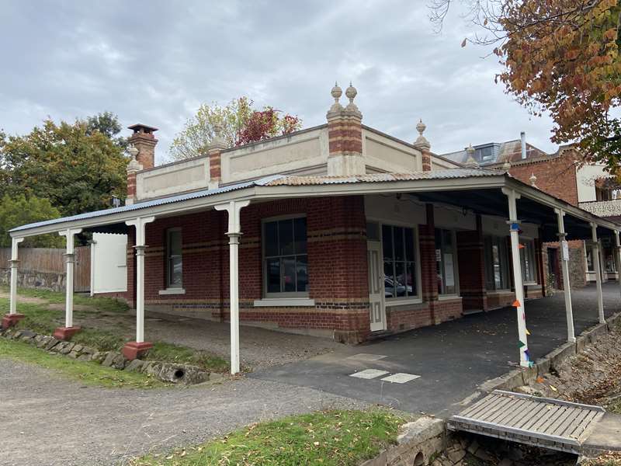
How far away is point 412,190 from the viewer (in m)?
8.02

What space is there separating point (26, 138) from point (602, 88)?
1204 inches

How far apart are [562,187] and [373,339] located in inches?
1044

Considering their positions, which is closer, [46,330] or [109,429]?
[109,429]

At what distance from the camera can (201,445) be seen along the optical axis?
15.1 feet

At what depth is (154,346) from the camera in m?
9.75

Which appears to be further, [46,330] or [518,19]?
[46,330]

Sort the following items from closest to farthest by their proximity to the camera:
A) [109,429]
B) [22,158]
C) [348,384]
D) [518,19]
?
[109,429] → [348,384] → [518,19] → [22,158]

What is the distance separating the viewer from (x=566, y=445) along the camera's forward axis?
4871 millimetres

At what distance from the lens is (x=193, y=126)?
33500 mm

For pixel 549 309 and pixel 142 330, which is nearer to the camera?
pixel 142 330

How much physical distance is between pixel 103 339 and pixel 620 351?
1206 cm

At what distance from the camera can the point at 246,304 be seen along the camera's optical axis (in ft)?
39.9

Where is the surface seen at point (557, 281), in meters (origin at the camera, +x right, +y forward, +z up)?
(13.33, 26.75, -2.62)

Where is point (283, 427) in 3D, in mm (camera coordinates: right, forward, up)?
(-265, 4914, -1926)

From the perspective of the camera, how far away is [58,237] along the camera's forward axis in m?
24.3

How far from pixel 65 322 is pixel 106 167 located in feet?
66.1

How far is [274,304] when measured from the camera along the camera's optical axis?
11570 millimetres

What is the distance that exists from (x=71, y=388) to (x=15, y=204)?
17973 millimetres

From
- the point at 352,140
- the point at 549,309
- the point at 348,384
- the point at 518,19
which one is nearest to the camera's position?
the point at 348,384

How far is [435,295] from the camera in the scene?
42.7 feet

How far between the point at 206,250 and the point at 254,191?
5.57m

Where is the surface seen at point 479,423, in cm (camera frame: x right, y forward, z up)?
(180, 528, -203)
